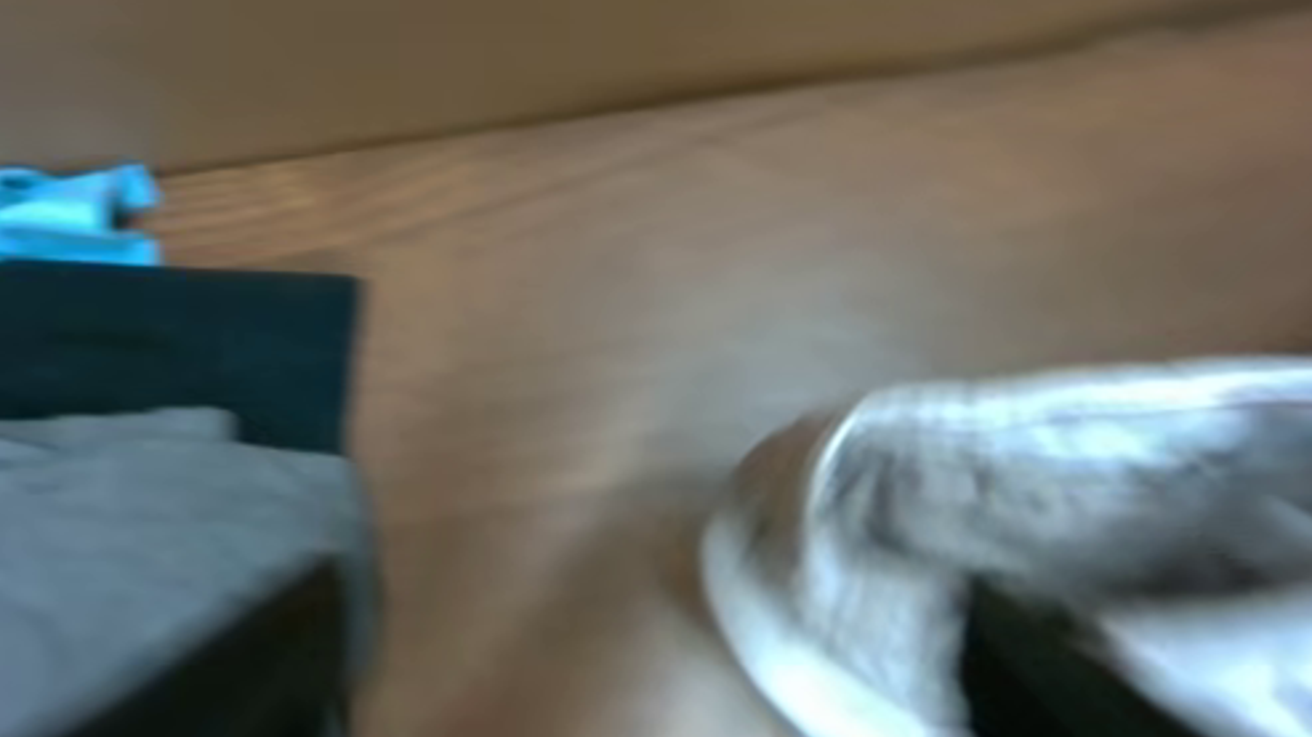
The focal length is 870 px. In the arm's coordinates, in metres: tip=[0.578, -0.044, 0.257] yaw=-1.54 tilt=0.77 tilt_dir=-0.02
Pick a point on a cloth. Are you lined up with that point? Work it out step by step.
Cloth: at (1, 214)
Spot straight below the gripper: (620, 581)
Gap right in the picture ≈ -0.251 m
Gap up in the picture ≈ 0.137 m
Picture right, in the arm's axes = (cos(yaw), sin(yaw)) = (cos(-1.54), sin(-1.54)) = (0.031, -1.000)
Picture up, in the arm's axes = (-sin(yaw), cos(yaw)) = (1.000, 0.031)
Move = gap right × picture right + gap up × picture up = -0.251 × (0.031, -1.000) + 0.137 × (1.000, 0.031) = (0.129, 0.255) m
Goal = tip + move = (0.578, -0.044) + (0.129, 0.255) = (0.707, 0.211) m
Length of the move = √(0.129² + 0.255²) = 0.286 m
Lined up (within 0.02 m)? 0.286 ≥ 0.02, so no
